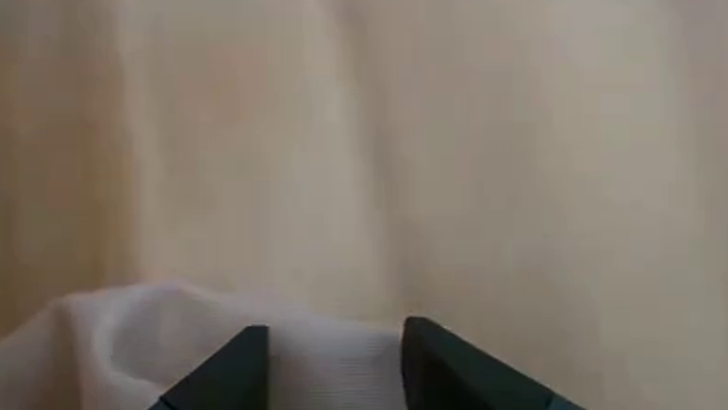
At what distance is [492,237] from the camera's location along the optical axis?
4.78 inches

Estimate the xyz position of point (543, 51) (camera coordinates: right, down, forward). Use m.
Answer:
(0.037, -0.032, 0.132)

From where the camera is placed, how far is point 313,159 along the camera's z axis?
12.6 centimetres

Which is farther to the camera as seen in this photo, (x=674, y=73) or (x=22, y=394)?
(x=674, y=73)

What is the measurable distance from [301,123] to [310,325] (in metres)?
0.044

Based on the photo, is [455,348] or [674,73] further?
[674,73]

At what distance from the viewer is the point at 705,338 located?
11.6 cm

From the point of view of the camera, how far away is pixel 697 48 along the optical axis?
13.2 centimetres

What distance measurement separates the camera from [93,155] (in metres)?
0.126

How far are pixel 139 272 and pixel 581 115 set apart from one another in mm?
97

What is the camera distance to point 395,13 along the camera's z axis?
0.135 meters

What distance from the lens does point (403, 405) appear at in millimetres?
110

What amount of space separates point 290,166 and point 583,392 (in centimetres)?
7.2

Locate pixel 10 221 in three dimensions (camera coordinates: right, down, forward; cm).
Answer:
(-7.9, 0.3, 12.2)

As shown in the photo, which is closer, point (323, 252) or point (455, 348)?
point (455, 348)

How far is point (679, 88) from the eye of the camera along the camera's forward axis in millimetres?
130

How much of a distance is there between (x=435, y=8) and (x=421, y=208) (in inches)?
1.78

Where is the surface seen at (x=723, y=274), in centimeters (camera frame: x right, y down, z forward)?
(6.7, 1.3, 12.0)

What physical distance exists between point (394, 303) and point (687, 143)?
6.6 cm

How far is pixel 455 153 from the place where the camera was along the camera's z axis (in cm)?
12.6

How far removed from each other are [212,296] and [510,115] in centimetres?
7.1
